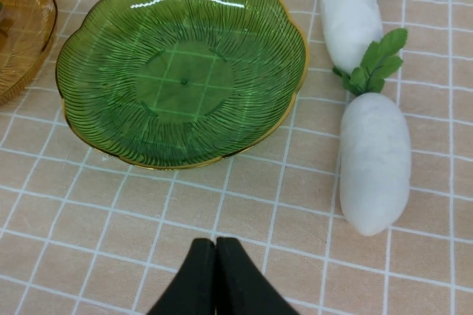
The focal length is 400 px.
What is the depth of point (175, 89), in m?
0.407
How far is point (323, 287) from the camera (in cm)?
33.4
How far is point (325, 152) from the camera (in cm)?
38.2
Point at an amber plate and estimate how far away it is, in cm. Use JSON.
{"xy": [10, 55], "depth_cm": 43.0}
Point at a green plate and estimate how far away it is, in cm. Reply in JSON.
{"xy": [181, 70], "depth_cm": 41.4}
